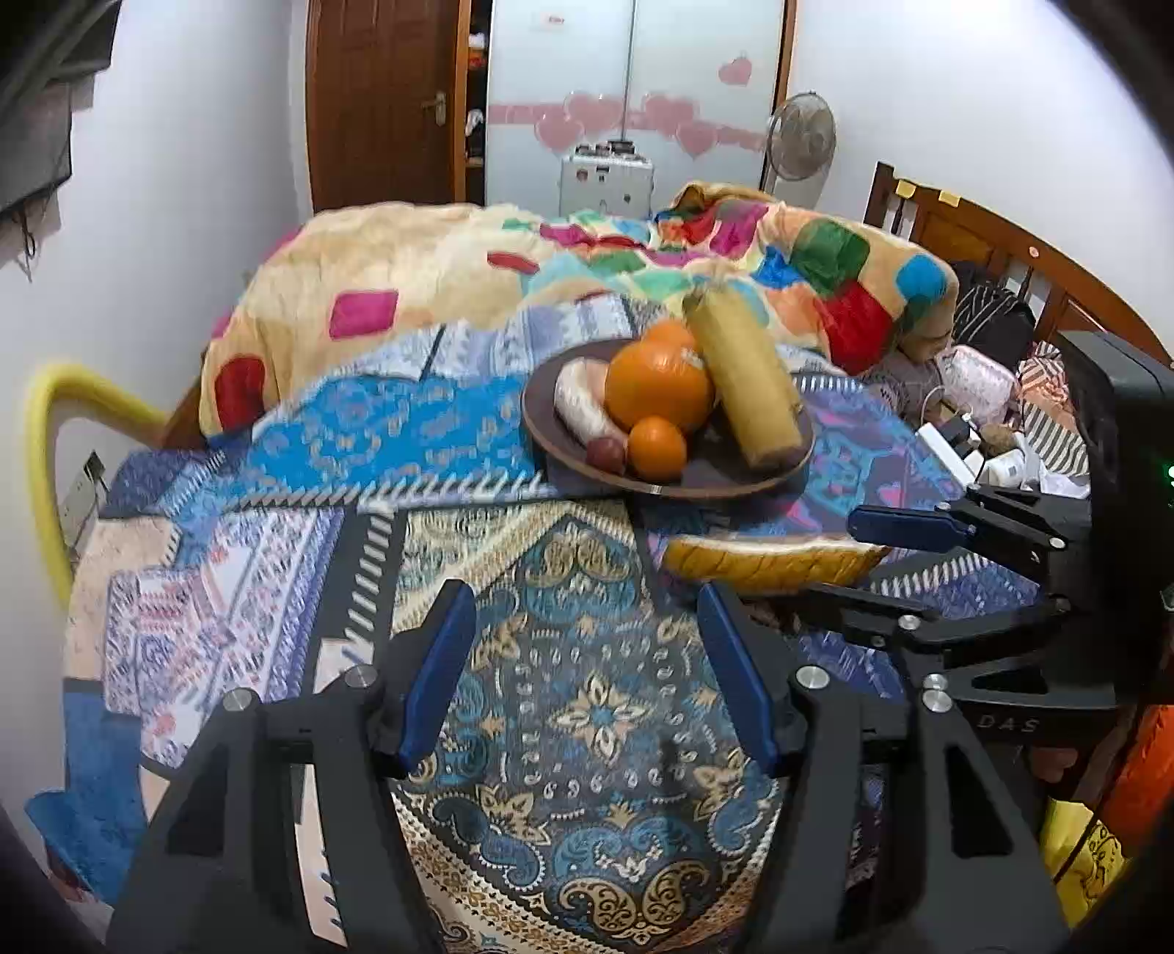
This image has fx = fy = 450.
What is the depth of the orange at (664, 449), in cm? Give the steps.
True size ~ 3.1 cm
Endpoints: (628, 449), (686, 449)
Apparent size = 686 - 628 = 58 px
Depth = focal length * true size / apparent size = 450 * 3.1 / 58 = 24.1 cm
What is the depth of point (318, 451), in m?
0.261
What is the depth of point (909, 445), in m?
0.296
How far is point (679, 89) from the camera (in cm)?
145.2
